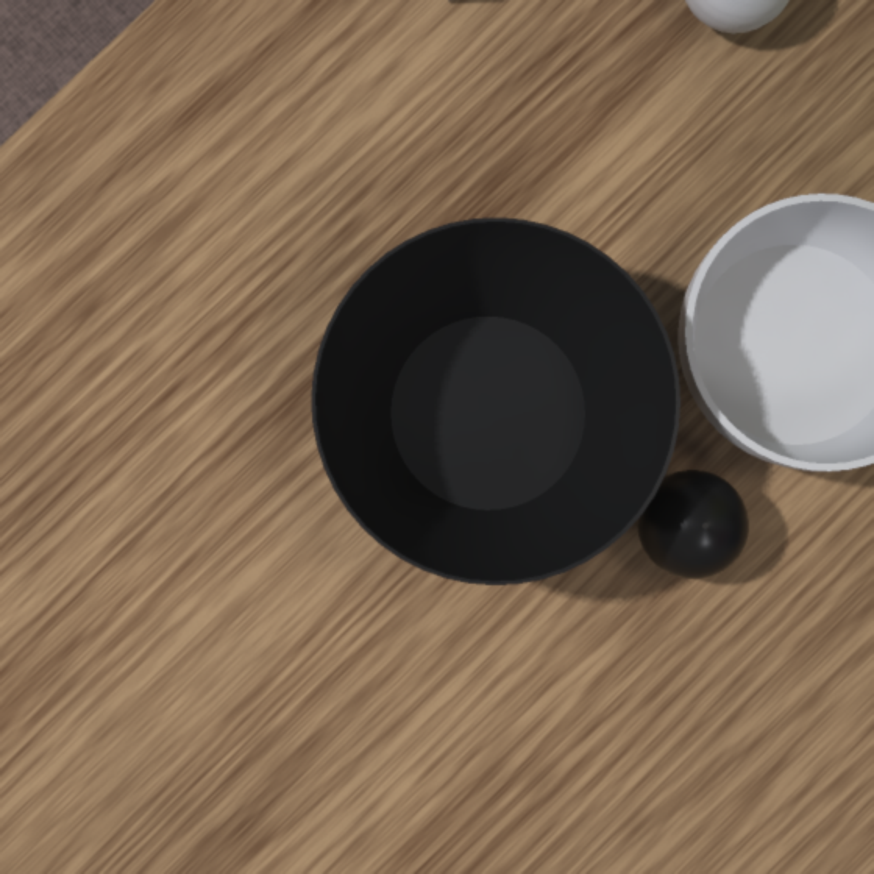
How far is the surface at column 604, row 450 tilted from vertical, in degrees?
24
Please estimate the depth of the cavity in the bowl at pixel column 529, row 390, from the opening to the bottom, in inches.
2.4
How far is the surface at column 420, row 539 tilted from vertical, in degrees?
20
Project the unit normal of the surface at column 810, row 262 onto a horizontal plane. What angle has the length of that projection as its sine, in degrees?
0
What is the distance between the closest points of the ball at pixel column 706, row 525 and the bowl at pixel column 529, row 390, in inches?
0.6
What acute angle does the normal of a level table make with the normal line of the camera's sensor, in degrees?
3
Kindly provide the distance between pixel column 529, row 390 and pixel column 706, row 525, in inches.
3.3
